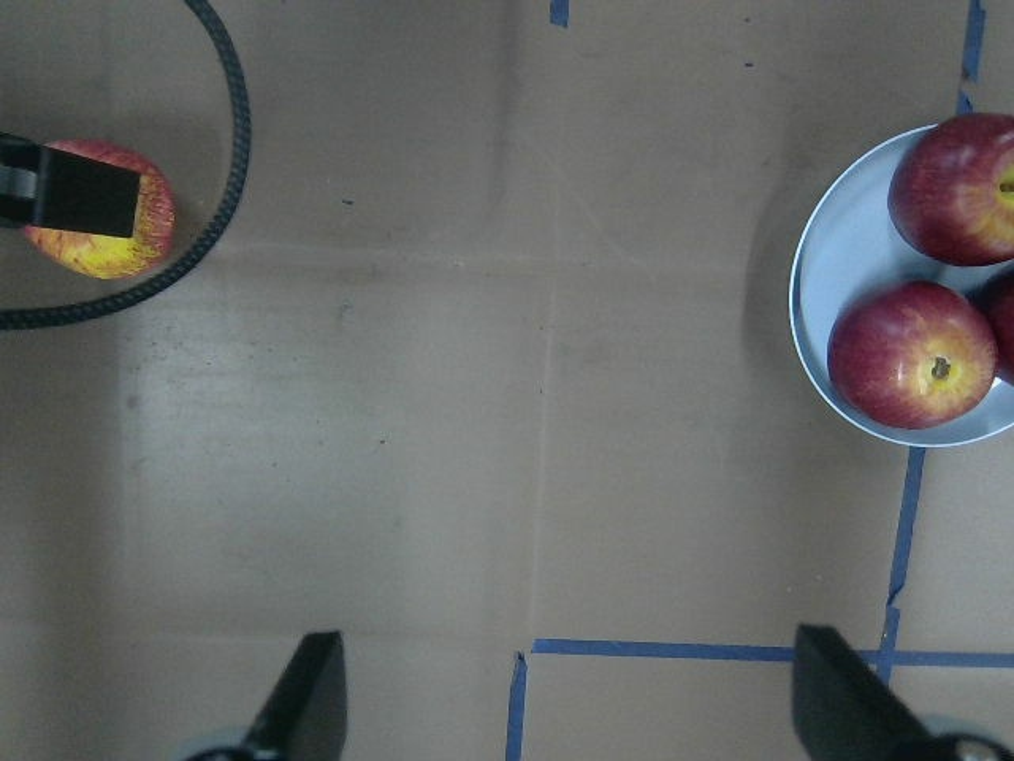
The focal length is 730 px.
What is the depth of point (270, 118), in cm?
40.9
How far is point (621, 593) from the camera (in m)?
0.461
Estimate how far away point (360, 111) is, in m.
0.410
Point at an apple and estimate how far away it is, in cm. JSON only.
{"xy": [910, 349], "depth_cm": 36.9}
